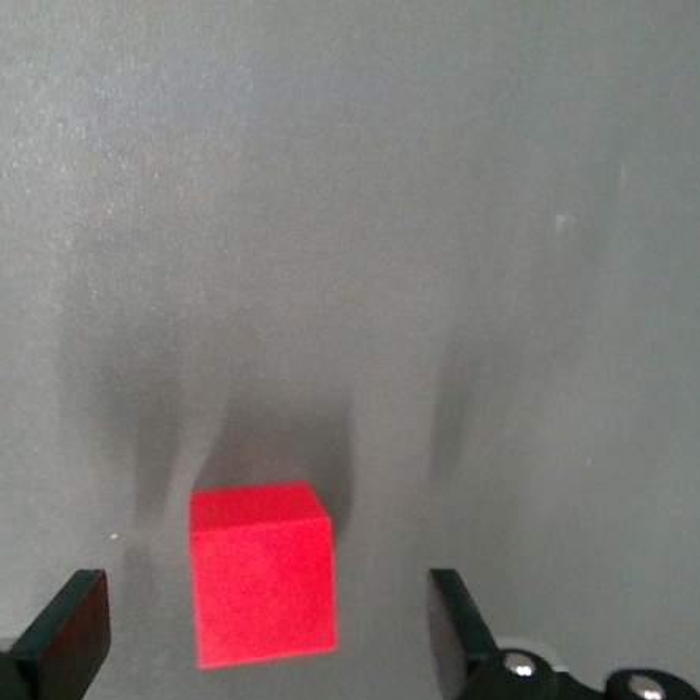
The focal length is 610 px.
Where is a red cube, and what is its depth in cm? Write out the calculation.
Location: (261, 538)
Edges: (256, 485), (269, 658)
Size in the image = √((269 − 256)² + (658 − 485)²) = 173 px
True size ≈ 4.5 cm
Depth = focal length × true size ÷ size in the image = 610 × 4.5 ÷ 173 = 15.9 cm
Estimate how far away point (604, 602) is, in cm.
19.9
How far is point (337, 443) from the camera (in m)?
0.179
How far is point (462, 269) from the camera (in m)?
0.179
